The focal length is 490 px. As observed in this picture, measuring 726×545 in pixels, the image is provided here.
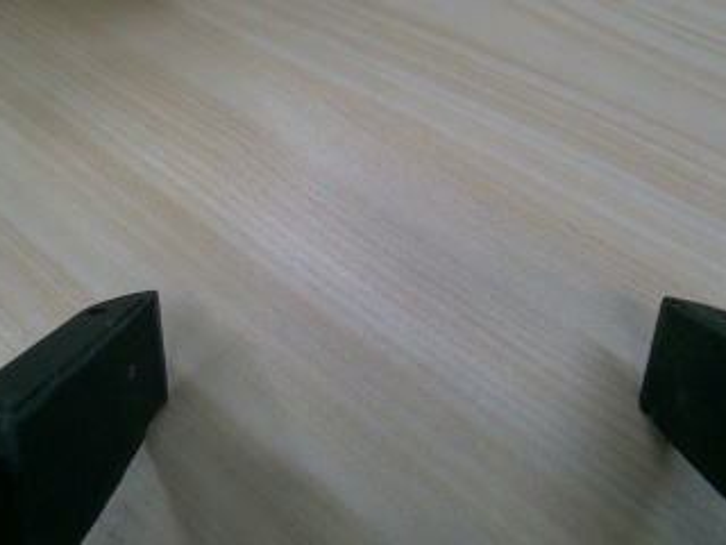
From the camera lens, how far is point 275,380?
3.88 inches

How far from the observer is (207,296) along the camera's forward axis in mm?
106

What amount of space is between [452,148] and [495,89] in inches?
0.98

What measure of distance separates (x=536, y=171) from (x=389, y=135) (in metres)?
0.038

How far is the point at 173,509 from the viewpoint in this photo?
8.8 centimetres

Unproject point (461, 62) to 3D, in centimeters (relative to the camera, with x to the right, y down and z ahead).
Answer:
(2.8, -5.9, 14.0)

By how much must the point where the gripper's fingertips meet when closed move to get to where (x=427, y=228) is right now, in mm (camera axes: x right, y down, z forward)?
(8, -17, 3)

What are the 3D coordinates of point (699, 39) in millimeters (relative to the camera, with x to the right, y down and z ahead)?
(99, -68, 146)

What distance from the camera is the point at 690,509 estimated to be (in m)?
0.090

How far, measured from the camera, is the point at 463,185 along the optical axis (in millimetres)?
121

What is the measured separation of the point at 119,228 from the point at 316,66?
69 mm

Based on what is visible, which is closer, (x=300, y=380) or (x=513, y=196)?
(x=300, y=380)

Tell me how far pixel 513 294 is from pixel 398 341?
0.091ft

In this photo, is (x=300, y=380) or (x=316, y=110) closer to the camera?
(x=300, y=380)

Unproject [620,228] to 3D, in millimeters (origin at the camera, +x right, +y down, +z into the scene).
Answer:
(60, -10, 116)

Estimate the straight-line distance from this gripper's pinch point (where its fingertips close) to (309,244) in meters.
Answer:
0.023

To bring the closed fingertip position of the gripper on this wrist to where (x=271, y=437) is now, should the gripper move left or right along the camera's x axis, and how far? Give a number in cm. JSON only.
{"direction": "left", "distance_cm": 2.4}

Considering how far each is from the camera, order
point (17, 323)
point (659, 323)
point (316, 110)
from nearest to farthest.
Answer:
point (659, 323), point (17, 323), point (316, 110)

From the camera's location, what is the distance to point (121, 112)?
0.129 meters

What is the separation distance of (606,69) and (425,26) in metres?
0.053

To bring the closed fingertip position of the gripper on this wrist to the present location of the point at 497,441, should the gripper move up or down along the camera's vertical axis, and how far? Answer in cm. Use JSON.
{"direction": "down", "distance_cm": 2.6}

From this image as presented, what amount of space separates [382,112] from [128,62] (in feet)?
0.244

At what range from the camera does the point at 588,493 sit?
9.0 centimetres

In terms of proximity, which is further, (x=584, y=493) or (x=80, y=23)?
(x=80, y=23)

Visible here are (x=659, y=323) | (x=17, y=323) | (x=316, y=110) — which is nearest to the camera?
(x=659, y=323)

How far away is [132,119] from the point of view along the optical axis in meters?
0.128

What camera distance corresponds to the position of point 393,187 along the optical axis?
12.0 centimetres
